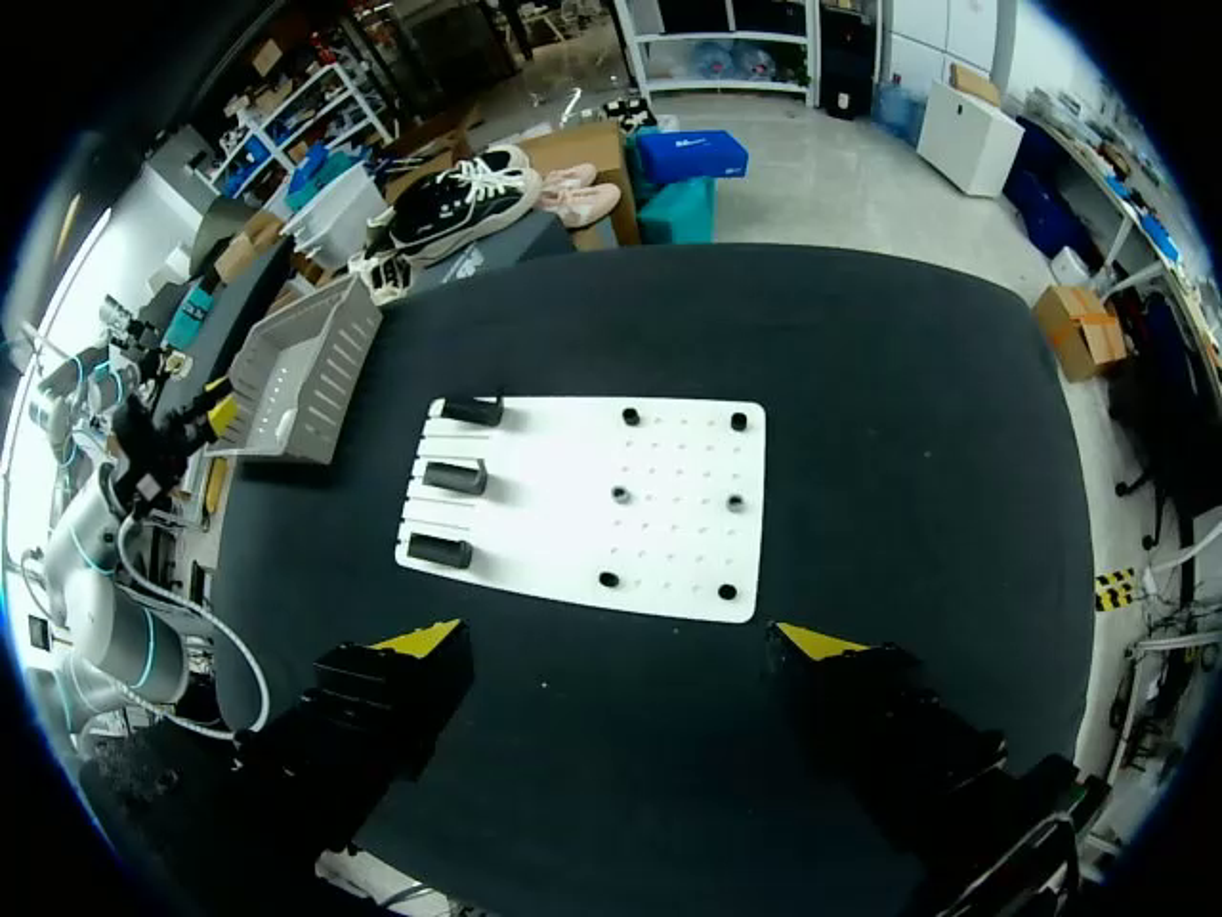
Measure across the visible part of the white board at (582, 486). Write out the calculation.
Real size ≈ 15.7 cm
Edge pixels: (574, 603), (589, 399)
Size in the image = √((589 - 574)² + (603 - 399)²) = 205 px
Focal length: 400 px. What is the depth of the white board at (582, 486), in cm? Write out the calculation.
Distance = focal length × real size / size in the image = 400 × 15.7 / 205 = 30.6 cm
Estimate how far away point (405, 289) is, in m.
0.72
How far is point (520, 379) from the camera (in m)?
0.35
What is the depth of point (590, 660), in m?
0.27
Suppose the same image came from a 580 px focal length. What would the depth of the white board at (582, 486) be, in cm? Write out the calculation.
Distance = focal length × real size / size in the image = 580 × 15.7 / 205 = 44.4 cm
